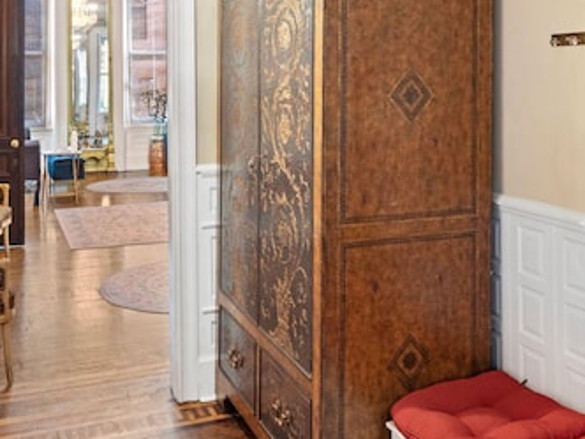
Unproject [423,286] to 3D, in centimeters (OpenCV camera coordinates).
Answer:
(43, 22, 264)

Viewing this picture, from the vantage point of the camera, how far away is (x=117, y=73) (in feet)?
38.8

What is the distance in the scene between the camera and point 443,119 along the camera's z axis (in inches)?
103

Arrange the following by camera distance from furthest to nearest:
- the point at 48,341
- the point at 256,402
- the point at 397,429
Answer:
1. the point at 48,341
2. the point at 256,402
3. the point at 397,429

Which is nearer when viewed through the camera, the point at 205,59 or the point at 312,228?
the point at 312,228

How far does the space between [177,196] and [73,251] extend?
381 centimetres

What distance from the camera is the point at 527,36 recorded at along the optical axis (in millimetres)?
2576

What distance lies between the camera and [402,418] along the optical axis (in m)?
2.46

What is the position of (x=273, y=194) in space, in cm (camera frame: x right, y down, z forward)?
(-7, -9, 295)

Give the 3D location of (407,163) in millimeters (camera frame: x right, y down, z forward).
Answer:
(369, -180, 2582)

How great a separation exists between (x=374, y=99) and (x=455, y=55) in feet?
1.08

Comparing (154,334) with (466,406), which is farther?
(154,334)

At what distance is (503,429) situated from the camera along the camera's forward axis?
2302 mm

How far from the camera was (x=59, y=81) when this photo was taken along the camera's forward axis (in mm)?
11595

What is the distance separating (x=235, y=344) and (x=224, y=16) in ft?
4.63

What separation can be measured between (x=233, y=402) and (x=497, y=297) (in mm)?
1347

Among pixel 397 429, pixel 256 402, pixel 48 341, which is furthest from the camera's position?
pixel 48 341

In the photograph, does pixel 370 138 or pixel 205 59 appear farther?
pixel 205 59

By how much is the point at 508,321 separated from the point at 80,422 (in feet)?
6.50

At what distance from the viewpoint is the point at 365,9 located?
8.15 feet

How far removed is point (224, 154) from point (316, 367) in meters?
1.34

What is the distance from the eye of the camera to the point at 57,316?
210 inches

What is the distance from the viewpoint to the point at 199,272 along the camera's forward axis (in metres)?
3.82
